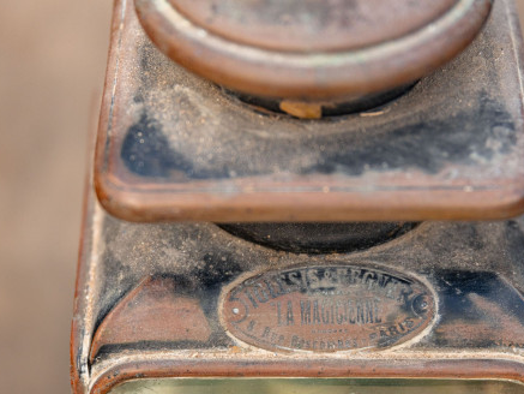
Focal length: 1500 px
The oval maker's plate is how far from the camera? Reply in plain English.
The depth is 310 millimeters.
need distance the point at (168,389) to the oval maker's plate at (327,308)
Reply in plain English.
I'd say 39 millimeters.
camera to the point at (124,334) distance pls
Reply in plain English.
I'd say 310 millimeters.
